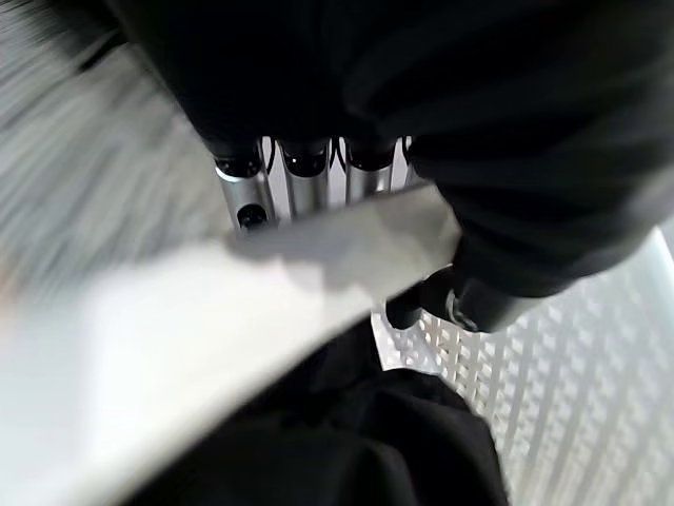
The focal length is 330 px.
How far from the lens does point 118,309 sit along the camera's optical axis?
0.218 feet

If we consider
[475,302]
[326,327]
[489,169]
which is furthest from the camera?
[475,302]

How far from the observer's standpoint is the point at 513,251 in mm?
78

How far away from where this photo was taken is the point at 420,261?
105 mm

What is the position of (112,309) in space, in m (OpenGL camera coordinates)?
(-0.046, -0.008, -0.066)

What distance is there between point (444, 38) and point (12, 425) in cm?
9.2

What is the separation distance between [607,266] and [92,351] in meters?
0.107

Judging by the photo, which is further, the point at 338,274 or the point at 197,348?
the point at 338,274

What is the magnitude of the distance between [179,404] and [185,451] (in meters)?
0.022

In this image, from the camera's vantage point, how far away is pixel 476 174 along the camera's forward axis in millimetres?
61

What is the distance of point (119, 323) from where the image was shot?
6.6 centimetres

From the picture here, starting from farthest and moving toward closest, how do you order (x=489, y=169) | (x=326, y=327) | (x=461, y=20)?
(x=326, y=327)
(x=489, y=169)
(x=461, y=20)

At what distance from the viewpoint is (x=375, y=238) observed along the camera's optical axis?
0.099 meters

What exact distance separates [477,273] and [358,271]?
0.117 ft

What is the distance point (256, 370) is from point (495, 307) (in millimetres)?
74

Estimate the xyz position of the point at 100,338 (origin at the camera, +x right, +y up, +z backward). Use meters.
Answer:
(-0.048, -0.013, -0.065)

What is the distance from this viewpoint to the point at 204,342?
0.072 meters

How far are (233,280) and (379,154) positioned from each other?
74 millimetres

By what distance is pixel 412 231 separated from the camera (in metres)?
0.105

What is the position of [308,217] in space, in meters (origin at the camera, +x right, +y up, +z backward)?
(-0.011, 0.016, -0.095)

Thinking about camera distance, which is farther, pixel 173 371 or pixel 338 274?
pixel 338 274

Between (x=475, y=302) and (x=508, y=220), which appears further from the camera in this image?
(x=475, y=302)

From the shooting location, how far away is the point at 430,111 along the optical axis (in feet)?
0.174
